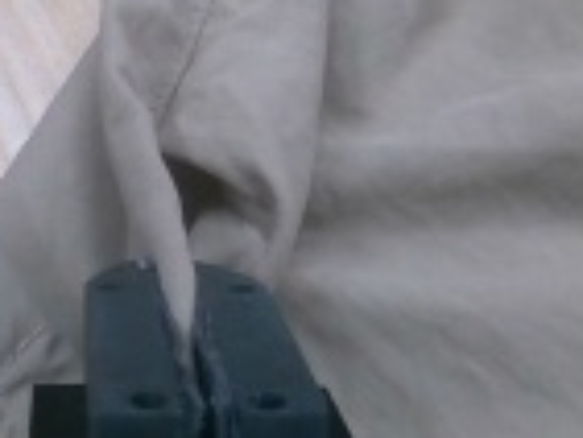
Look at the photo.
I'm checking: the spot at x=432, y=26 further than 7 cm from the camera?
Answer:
Yes
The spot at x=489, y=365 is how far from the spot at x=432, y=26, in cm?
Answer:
6.2
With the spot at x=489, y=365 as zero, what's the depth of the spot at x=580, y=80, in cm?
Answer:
3.3
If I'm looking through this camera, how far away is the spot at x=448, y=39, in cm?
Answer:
14.1
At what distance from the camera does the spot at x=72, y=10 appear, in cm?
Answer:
15.4
